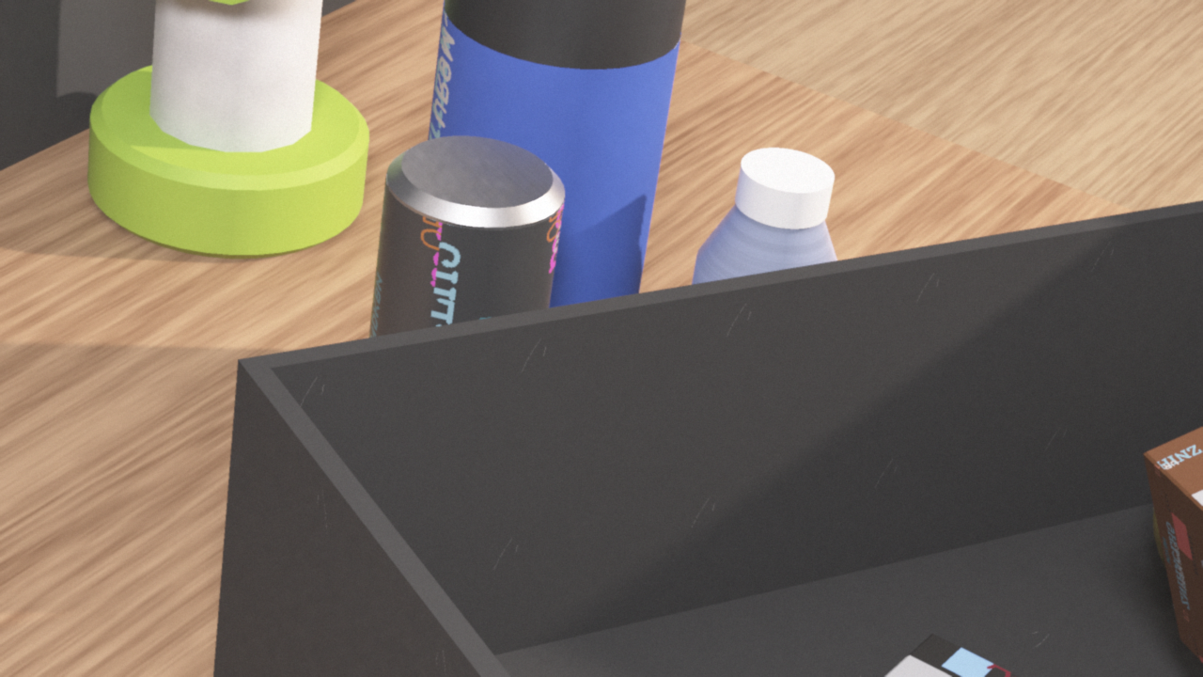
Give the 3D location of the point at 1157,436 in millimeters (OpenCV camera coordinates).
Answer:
(188, 33, 934)

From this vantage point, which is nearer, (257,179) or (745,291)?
(745,291)

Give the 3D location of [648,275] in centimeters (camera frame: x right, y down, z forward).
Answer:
(1.8, -2.4, 104.8)

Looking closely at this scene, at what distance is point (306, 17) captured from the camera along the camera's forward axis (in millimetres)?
1002

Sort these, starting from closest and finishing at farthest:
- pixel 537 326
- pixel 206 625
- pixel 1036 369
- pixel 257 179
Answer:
pixel 537 326
pixel 206 625
pixel 1036 369
pixel 257 179

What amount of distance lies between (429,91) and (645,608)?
0.37m

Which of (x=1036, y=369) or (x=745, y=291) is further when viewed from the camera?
(x=1036, y=369)

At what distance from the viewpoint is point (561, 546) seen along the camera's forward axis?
81.9cm

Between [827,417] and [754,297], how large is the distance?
6.1 centimetres

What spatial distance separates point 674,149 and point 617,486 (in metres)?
0.35

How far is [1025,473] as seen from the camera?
2.984 ft

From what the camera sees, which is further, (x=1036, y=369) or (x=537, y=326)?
(x=1036, y=369)

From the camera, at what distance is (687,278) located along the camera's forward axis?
105.0cm

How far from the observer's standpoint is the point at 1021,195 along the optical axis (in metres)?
1.15

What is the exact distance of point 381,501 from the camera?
775mm

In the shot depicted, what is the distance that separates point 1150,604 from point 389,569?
32.9cm

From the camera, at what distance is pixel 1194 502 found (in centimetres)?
78.1

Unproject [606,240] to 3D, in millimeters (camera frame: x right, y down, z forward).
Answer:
(2, -31, 882)

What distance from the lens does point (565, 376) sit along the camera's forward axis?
2.575 ft

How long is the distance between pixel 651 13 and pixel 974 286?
0.13 m

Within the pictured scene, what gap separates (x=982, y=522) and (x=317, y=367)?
0.890 feet

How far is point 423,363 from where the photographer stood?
29.77 inches

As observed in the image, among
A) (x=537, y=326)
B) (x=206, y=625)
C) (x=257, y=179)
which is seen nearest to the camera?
(x=537, y=326)
